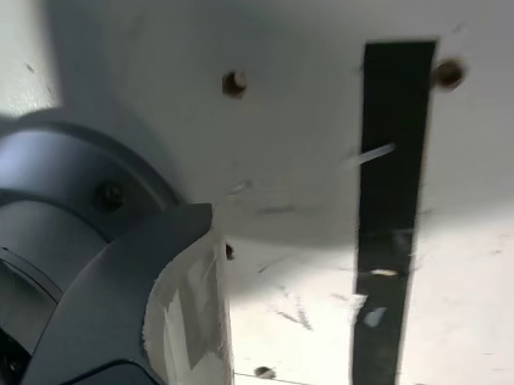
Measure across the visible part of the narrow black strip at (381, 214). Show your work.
Actual size ≈ 1.9 cm
Endpoints: (358, 212), (415, 219)
Apparent size = √((415 − 358)² + (219 − 212)²) = 57 px
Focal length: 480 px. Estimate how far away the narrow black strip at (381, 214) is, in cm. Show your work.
Depth = focal length × actual size ÷ apparent size = 480 × 1.9 ÷ 57 = 16.0 cm
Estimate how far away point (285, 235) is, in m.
0.184
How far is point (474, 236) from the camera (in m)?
0.162
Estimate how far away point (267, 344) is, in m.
0.219
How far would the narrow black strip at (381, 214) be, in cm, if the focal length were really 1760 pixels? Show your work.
Depth = focal length × actual size ÷ apparent size = 1760 × 1.9 ÷ 57 = 58.7 cm
